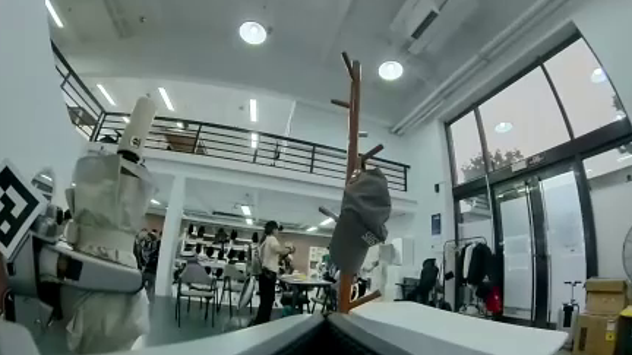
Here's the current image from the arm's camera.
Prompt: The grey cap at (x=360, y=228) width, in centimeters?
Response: 11.0 centimeters

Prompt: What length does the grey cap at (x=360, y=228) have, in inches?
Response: 10.7 inches

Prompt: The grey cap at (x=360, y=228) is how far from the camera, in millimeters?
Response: 512 millimeters

